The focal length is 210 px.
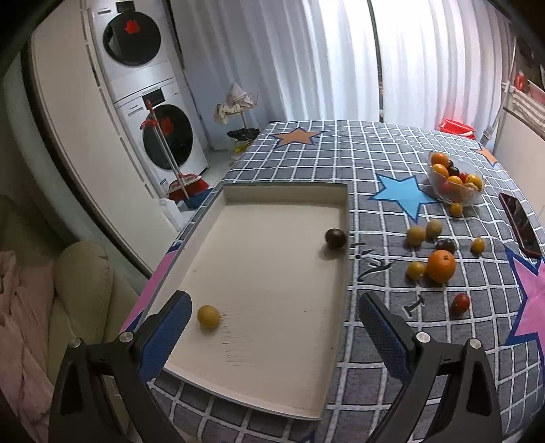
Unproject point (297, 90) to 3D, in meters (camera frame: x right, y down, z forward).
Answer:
(0.178, -1.088, 1.334)

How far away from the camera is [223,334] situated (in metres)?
0.200

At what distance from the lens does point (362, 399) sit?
13.1cm

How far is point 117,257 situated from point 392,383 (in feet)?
3.415

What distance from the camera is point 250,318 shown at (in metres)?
0.210

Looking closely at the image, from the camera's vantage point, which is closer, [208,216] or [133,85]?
[208,216]

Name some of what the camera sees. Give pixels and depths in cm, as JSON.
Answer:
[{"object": "dark plum", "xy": [335, 239], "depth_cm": 23.7}, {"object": "white tray", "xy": [259, 194], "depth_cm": 34.4}, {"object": "yellow fruit", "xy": [208, 316], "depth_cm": 19.7}]

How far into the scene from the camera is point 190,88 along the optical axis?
152.1 centimetres

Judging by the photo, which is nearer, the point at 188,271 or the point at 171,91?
the point at 188,271

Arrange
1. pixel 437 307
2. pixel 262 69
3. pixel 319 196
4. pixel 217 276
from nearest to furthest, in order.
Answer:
1. pixel 437 307
2. pixel 217 276
3. pixel 319 196
4. pixel 262 69

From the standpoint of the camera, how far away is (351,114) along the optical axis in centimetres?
133.3

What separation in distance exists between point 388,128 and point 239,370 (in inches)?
25.92

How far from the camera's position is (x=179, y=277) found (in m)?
0.257

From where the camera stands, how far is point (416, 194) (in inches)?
11.54

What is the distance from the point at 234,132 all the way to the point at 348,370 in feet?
5.751

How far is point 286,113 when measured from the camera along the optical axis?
1483 mm

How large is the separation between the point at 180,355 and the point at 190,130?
1.638 m

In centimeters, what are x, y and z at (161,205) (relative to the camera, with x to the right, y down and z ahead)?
(-66.7, -16.5, 111.8)
